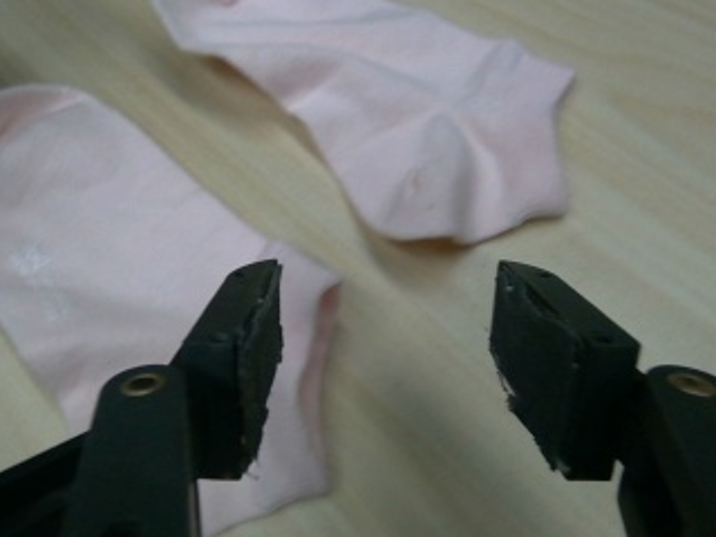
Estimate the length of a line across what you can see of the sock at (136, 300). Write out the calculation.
Real size ≈ 8.2 cm
Edge pixels: (58, 403), (214, 199)
Apparent size = sqrt((214 - 58)^2 + (403 - 199)^2) = 257 px
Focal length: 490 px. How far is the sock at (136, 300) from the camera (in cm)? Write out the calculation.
Distance = focal length * real size / apparent size = 490 * 8.2 / 257 = 15.6 cm
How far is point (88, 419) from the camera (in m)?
0.147
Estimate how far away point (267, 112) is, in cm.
18.5
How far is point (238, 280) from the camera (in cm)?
9.3
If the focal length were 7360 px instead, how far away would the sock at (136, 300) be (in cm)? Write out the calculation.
Distance = focal length * real size / apparent size = 7360 * 8.2 / 257 = 234.8 cm
